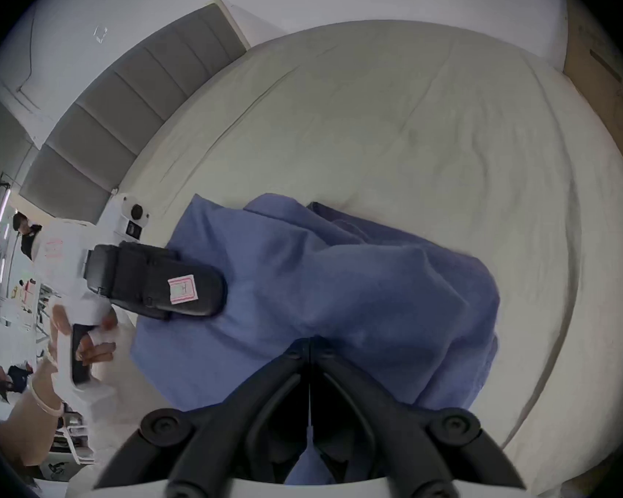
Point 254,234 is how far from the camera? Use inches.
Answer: about 5.5 in
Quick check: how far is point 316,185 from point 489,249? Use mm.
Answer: about 156 mm
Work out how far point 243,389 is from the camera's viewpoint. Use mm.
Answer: about 59 mm
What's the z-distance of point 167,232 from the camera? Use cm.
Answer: about 24.3 cm
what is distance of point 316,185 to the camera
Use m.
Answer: about 0.187 m
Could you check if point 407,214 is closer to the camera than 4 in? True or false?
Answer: false
